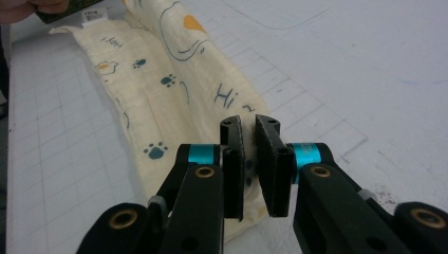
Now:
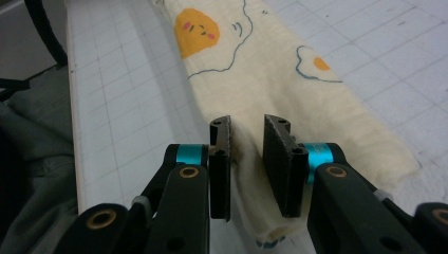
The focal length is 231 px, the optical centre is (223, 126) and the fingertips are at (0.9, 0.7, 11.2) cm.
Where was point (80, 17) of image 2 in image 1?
[23, 76]
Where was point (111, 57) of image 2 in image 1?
[50, 117]
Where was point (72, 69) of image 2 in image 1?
[11, 128]
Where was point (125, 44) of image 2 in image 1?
[64, 104]
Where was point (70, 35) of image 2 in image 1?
[12, 94]
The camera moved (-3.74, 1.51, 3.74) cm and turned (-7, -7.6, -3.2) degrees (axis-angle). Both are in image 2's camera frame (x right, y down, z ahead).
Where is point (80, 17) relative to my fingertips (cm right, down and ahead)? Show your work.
In image 1: (23, 76)
Lens distortion: small
With the camera's turn undone = (23, 76) rotated by (7, 7.6, 3.2) degrees = (69, 42)
Shift in y = 42 − 17 = 25 px
Pixels from centre = 42 − 126 = -84 px
Depth = (focal length × move down − pixels from centre × move ahead) ÷ shift = (231 × 1.51 − (-84) × 3.74) ÷ 25 = (348.81 − (-314.16)) ÷ 25 = 662.97 ÷ 25 = 26.5 cm
Right of the camera ≈ -16.6 cm
Down from the camera ≈ -12.7 cm
Offset = (right, down, depth) − fingertips = (-16.6, -12.7, 26.5) − (0.9, 0.7, 11.2) = (-17.5, -13.4, 15.3) cm
Between the fingers? no
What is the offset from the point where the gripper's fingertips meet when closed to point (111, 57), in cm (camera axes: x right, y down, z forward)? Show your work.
In image 1: (50, 117)
Lens distortion: small
With the camera's turn undone = (50, 117) rotated by (7, 7.6, 3.2) degrees = (93, 82)
Shift in y = 82 − 57 = 25 px
Pixels from centre = 82 − 126 = -44 px
Depth = (focal length × move down − pixels from centre × move ahead) ÷ shift = (231 × 1.51 − (-44) × 3.74) ÷ 25 = (348.81 − (-164.56)) ÷ 25 = 513.37 ÷ 25 = 20.5 cm
Right of the camera = (x − centre x) × depth ÷ focal length = (111 − 223) × 20.5 ÷ 231 = -9.9 cm
Down from the camera = (y − centre y) × depth ÷ focal length = (57 − 126) × 20.5 ÷ 231 = -6.1 cm
Offset = (right, down, depth) − fingertips = (-9.9, -6.1, 20.5) − (0.9, 0.7, 11.2) = (-10.8, -6.8, 9.3) cm
Between the fingers? no
